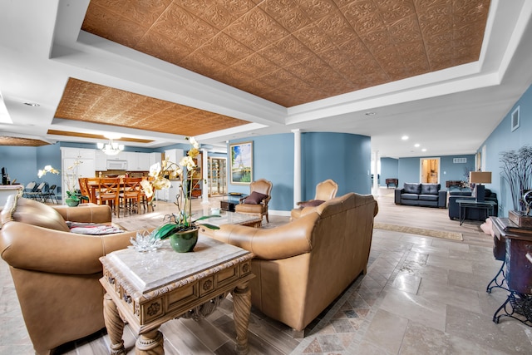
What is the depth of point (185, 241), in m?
1.30
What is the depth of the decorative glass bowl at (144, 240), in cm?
138.2
